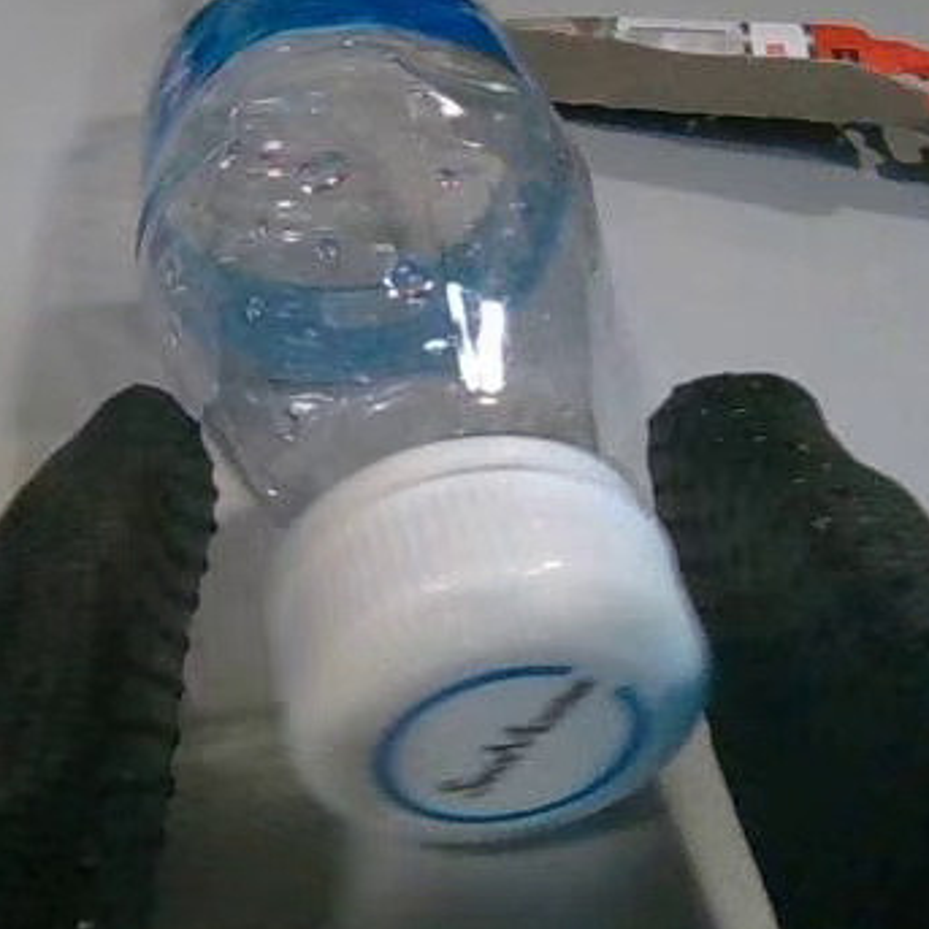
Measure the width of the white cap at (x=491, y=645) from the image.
About 2.9 centimetres, judging by the image.
